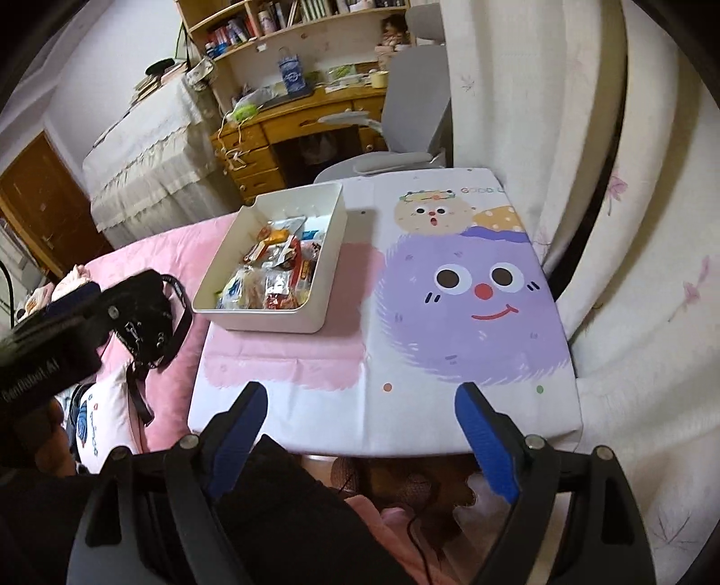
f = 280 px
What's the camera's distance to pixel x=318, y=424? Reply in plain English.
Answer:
Close to 38.2 centimeters.
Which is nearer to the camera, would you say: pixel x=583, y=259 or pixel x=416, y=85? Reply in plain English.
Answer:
Pixel x=583, y=259 sits closer.
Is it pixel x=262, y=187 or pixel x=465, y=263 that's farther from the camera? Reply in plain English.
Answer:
It's pixel x=262, y=187.
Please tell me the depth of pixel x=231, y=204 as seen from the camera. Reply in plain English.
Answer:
Looks like 159.7 centimeters.
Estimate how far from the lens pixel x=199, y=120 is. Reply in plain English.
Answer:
Close to 113.9 centimeters.
